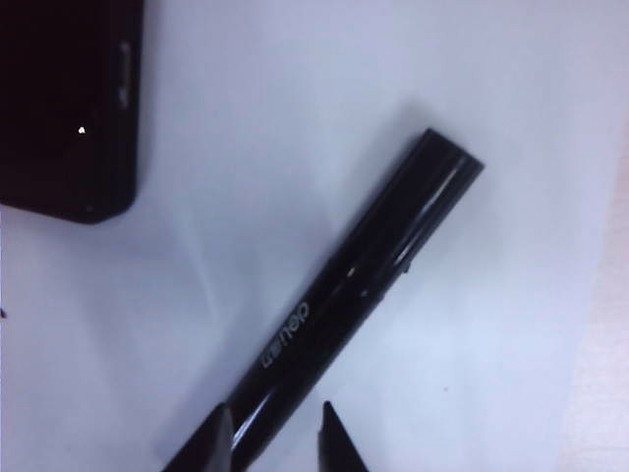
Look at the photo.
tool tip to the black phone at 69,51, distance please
About 95 mm.
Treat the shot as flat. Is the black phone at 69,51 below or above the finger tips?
Above.
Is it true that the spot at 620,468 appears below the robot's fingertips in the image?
Yes.
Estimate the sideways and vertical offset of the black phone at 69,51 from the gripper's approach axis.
Left: 51 mm, up: 63 mm.
